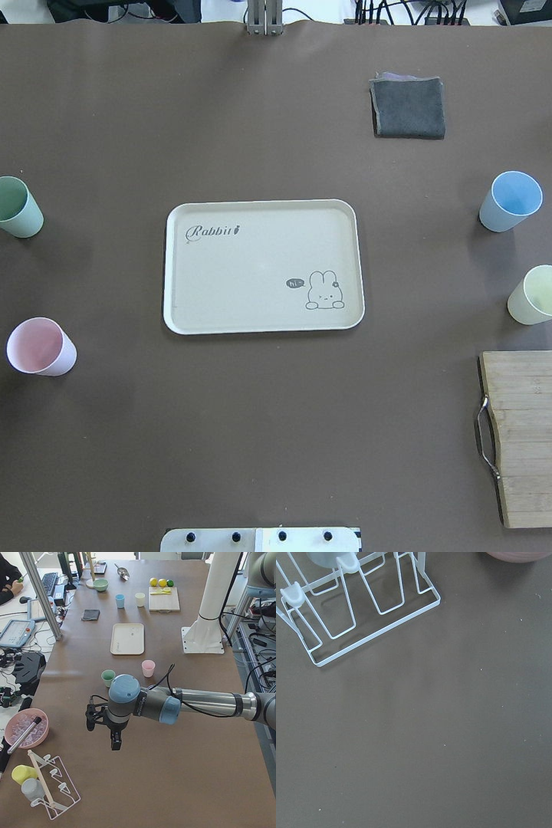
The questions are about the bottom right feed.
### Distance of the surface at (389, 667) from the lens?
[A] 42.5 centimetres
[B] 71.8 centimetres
A

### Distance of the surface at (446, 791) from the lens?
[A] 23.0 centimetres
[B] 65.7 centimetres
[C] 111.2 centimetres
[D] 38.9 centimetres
D

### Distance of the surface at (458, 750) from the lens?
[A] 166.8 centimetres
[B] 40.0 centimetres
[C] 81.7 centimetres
B

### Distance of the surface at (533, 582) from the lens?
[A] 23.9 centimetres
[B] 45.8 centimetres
B

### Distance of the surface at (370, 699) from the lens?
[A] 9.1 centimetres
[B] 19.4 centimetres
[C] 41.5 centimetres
C

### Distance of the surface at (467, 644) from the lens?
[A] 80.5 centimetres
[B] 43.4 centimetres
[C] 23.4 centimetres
B

